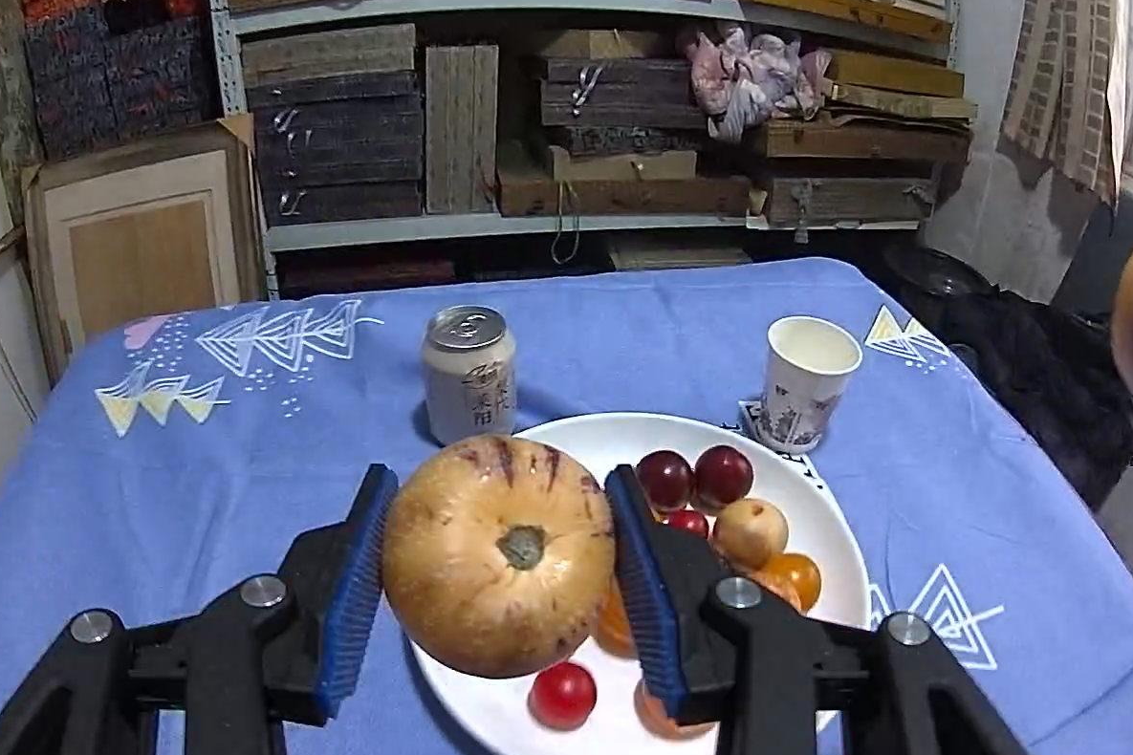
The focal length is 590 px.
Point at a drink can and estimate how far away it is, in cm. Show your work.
Pixel: (469, 372)
Edge pixels: (423, 377), (515, 369)
Apparent size = sqrt((515 - 423)^2 + (377 - 369)^2) = 92 px
True size ≈ 6.1 cm
Distance from the camera = focal length * true size / apparent size = 590 * 6.1 / 92 = 39.1 cm
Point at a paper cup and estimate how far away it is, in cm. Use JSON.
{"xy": [807, 381], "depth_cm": 35.9}
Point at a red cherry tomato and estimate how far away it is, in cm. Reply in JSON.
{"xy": [563, 697], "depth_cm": 23.1}
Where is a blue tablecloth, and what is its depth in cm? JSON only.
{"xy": [173, 491], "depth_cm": 37.4}
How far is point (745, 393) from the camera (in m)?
0.462
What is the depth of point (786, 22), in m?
1.138
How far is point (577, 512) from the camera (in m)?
0.103
